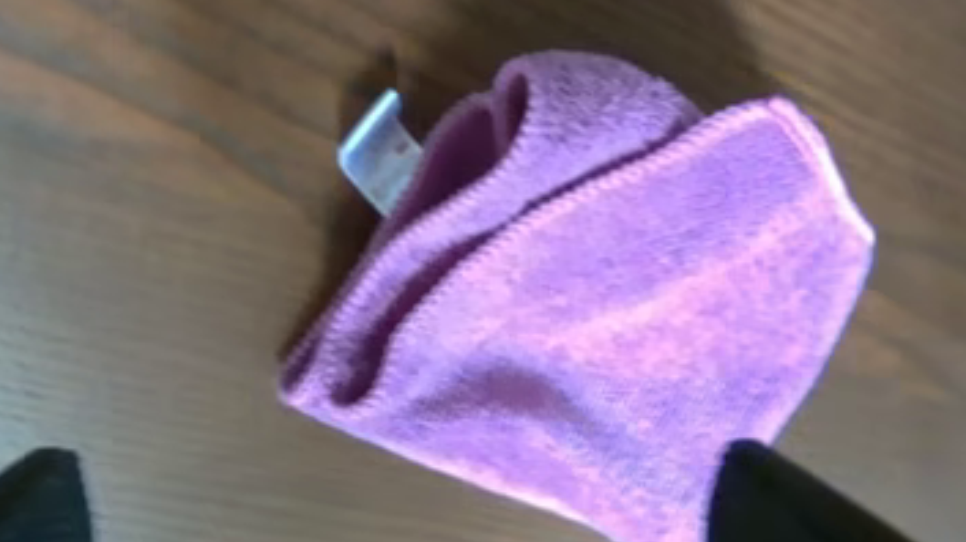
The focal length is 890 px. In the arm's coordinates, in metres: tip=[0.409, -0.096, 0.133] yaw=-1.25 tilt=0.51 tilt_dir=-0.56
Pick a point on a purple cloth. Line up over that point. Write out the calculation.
Purple cloth: pixel (578, 329)
Spot straight below the gripper: (156, 229)
Gap right in the picture ≈ 0.106 m
Gap up in the picture ≈ -0.029 m
Picture right, in the arm's axes = (cos(yaw), sin(yaw)) = (cos(-1.25), sin(-1.25)) = (0.315, -0.949)
Picture up, in the arm's axes = (-sin(yaw), cos(yaw)) = (0.949, 0.315)
Move = gap right × picture right + gap up × picture up = 0.106 × (0.315, -0.949) + (-0.029) × (0.949, 0.315) = (0.006, -0.110) m
Goal = tip + move = (0.409, -0.096) + (0.006, -0.110) = (0.415, -0.206) m
Distance to move = √(0.006² + (-0.110)²) = 0.110 m
Lined up already (within 0.02 m)? 0.110 ≥ 0.02, so no
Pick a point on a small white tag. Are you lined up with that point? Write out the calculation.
Small white tag: pixel (379, 151)
Spot straight below the gripper: (156, 229)
Gap right in the picture ≈ 0.060 m
Gap up in the picture ≈ 0.018 m
Picture right, in the arm's axes = (cos(yaw), sin(yaw)) = (cos(-1.25), sin(-1.25)) = (0.315, -0.949)
Picture up, in the arm's axes = (-sin(yaw), cos(yaw)) = (0.949, 0.315)
Move = gap right × picture right + gap up × picture up = 0.060 × (0.315, -0.949) + 0.018 × (0.949, 0.315) = (0.036, -0.051) m
Goal = tip + move = (0.409, -0.096) + (0.036, -0.051) = (0.445, -0.147) m
Distance to move = √(0.036² + (-0.051)²) = 0.062 m
Lined up (within 0.02 m)? 0.062 ≥ 0.02, so no
